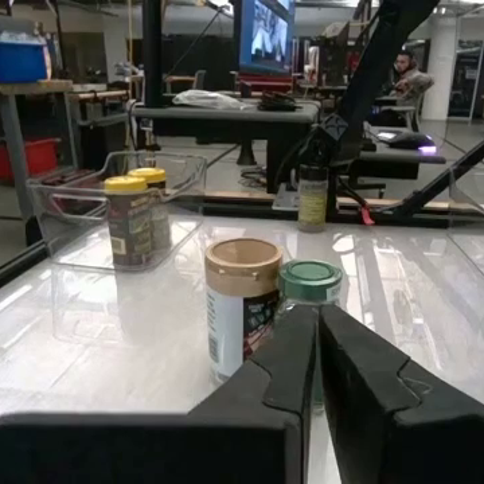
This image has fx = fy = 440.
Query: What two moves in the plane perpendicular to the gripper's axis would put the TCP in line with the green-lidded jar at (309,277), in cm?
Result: 1.1 right, 6.2 down
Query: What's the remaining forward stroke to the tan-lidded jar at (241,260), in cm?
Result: 20.1
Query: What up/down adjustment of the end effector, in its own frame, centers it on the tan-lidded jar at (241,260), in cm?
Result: 6.3 down
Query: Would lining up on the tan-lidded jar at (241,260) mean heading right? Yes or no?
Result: no
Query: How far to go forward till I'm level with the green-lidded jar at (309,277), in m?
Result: 0.169
